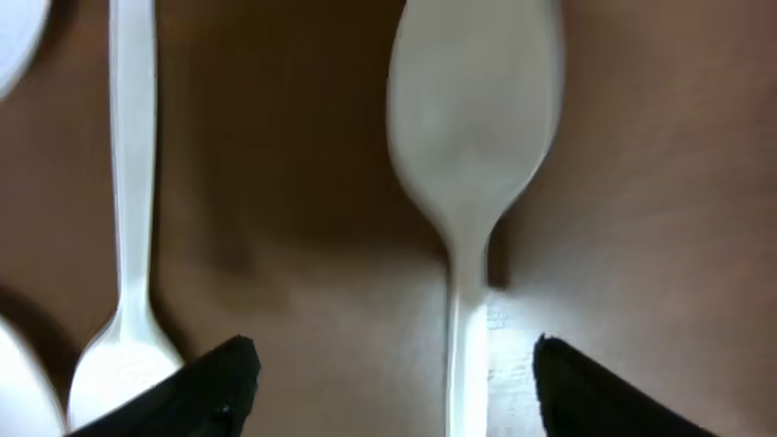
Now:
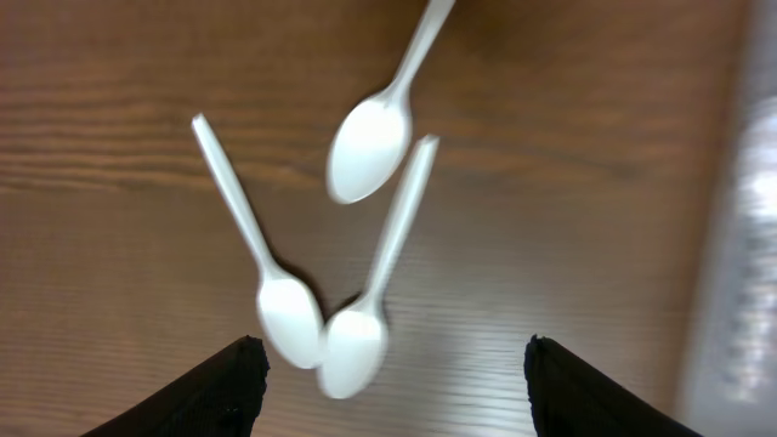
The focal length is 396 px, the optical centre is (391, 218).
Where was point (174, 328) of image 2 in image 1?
out of view
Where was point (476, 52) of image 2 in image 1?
out of view
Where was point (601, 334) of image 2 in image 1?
[615, 285]
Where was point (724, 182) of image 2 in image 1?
out of view
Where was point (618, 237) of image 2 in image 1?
[611, 62]
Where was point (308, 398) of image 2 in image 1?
out of view
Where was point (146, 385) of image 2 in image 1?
out of view
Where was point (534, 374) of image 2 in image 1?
on the gripper
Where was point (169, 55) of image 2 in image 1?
out of view
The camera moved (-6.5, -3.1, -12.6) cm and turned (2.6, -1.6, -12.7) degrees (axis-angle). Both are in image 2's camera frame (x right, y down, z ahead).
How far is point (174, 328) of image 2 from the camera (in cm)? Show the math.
Same point in image 1: out of view, so can't triangulate
Depth by eye ≈ 27.0 cm
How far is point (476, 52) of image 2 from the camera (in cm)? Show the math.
Same point in image 1: out of view, so can't triangulate
Depth by eye ≈ 21.0 cm
